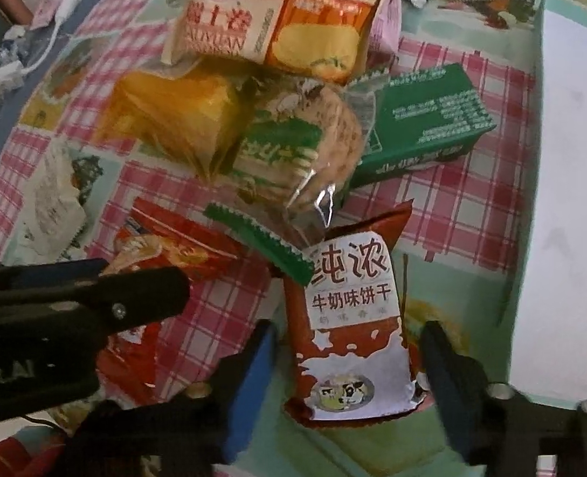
The point at (296, 453) and the green box @ (426, 124) sit about 14.6 cm from each other.
A string stretched from the point at (382, 160) to the brown milk biscuit packet @ (356, 334) would measure 6.7 cm.
Between the green box @ (426, 124) and the point at (156, 107), the one that lies farther from the camera is the point at (156, 107).
